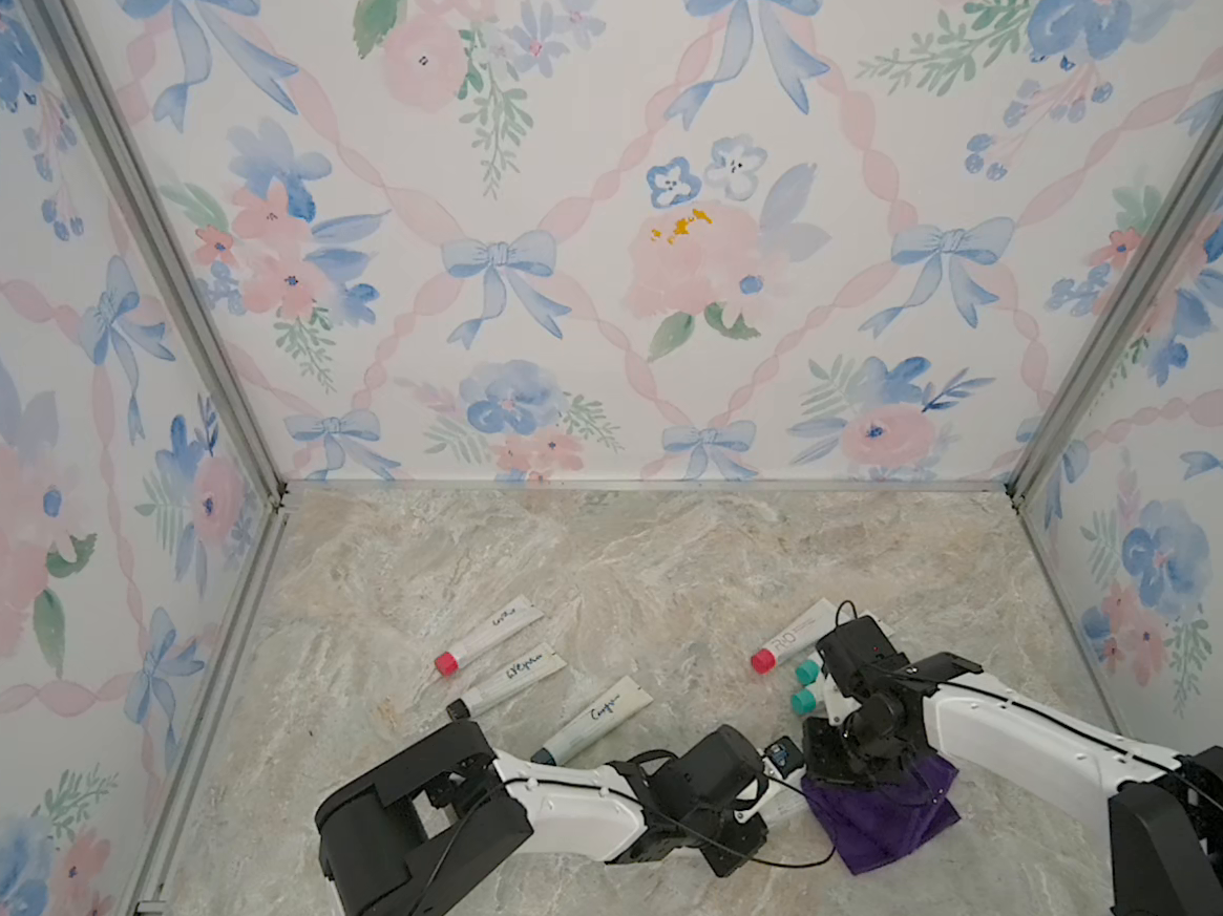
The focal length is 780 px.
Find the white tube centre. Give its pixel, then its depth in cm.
(626, 700), 98.9 cm
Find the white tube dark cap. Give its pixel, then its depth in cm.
(530, 668), 101.3 cm
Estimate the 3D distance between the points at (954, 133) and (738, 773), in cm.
73.5
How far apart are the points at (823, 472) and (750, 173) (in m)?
0.500
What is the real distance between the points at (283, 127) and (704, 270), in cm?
50.8
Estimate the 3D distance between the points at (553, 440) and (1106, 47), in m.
0.789
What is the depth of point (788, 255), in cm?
98.1
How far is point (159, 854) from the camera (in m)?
0.907
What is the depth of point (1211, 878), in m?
0.449
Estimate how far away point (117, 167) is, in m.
0.849
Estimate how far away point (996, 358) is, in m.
1.091
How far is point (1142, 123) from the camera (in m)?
0.852
